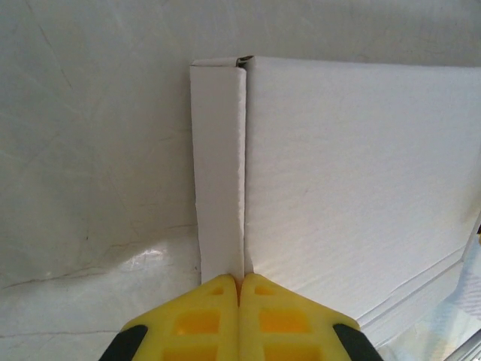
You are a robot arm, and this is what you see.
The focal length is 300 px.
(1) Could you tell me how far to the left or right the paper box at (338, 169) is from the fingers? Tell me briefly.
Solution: About 3.4 cm to the right.
